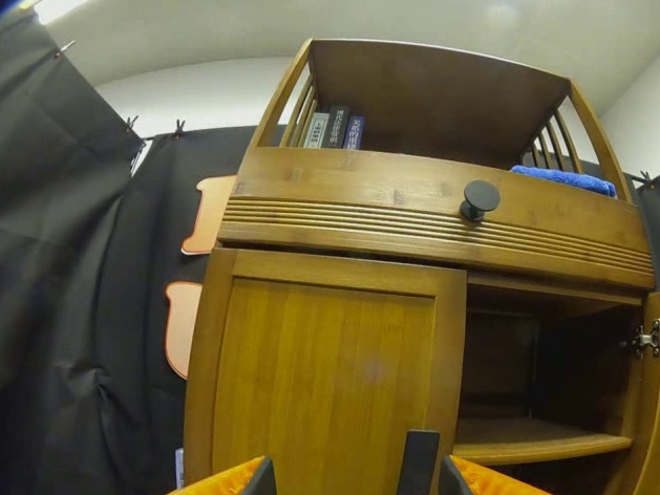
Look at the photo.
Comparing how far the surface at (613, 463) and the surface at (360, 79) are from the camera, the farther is the surface at (360, 79).
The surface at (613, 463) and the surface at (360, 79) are 91.8cm apart.
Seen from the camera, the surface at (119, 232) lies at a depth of 92.2cm.
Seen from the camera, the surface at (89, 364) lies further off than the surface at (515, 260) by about 41.4cm.
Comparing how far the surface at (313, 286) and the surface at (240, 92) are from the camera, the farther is the surface at (240, 92).
